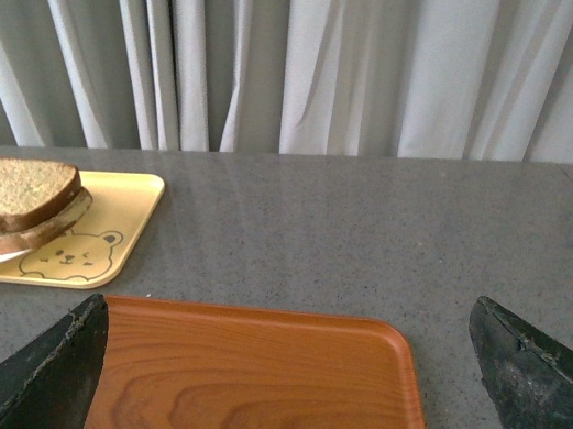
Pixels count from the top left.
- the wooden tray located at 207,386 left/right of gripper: left
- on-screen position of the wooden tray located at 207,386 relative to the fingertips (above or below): below
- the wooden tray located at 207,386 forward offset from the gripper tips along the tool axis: 6.3 in
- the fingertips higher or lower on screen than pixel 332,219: lower
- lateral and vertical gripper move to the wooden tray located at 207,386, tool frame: left by 1.8 in / down by 9.2 in
